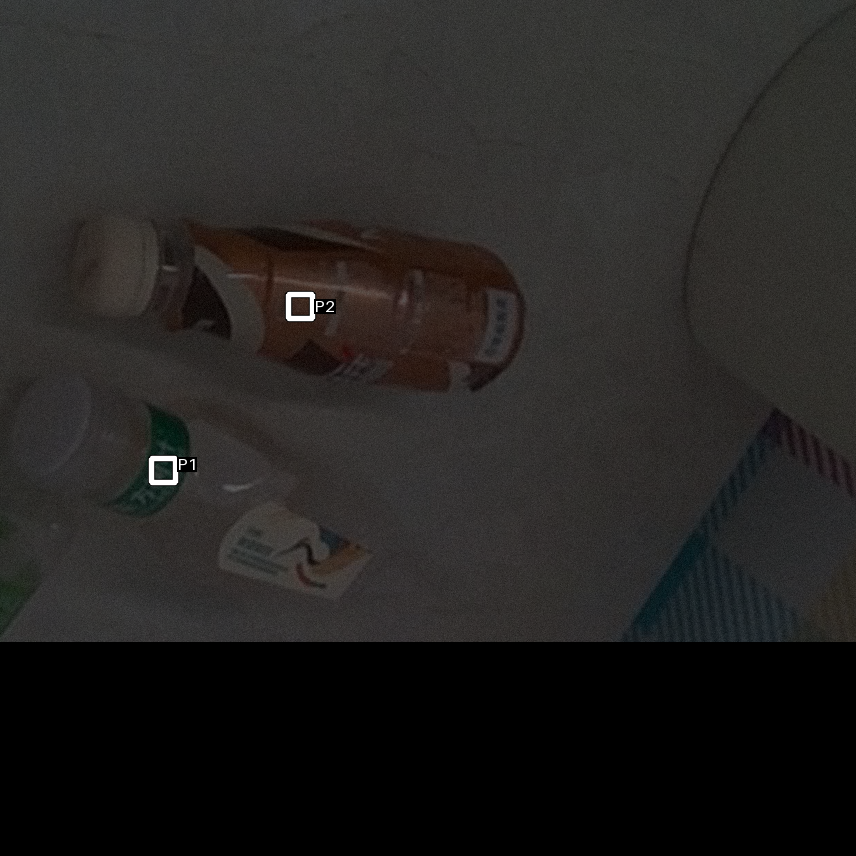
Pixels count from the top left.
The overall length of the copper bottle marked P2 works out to 0.165 meters.
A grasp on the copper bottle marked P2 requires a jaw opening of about 0.050 meters.
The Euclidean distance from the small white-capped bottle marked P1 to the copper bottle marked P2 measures 0.072 meters.
